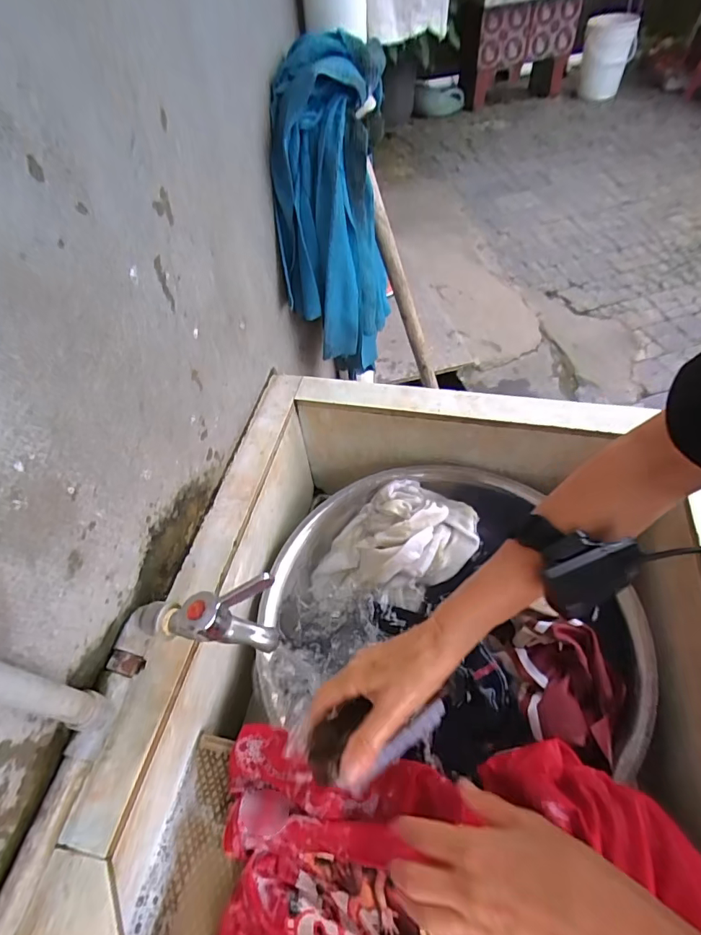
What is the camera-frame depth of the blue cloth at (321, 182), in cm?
62.5
